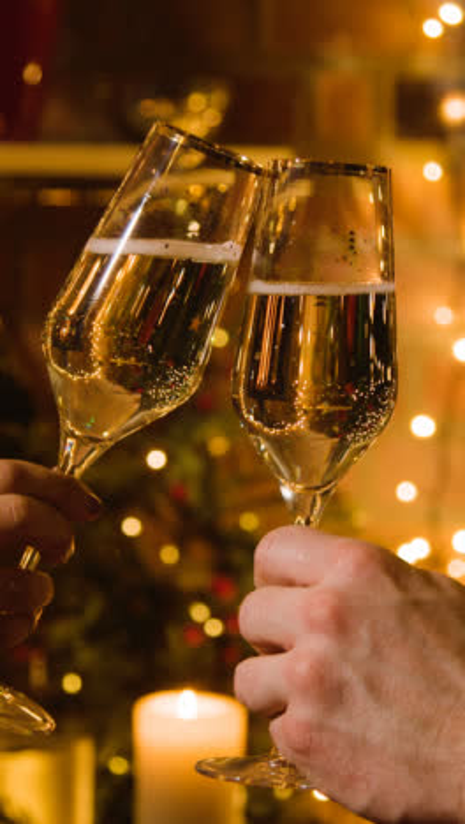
Actual length of the second champagne flute at pixel column 314, row 349, please. (in centimetres) Answer: 22.5cm.
What is the depth value of the second champagne flute at pixel column 314, row 349? (in centimetres) Answer: 64.5cm.
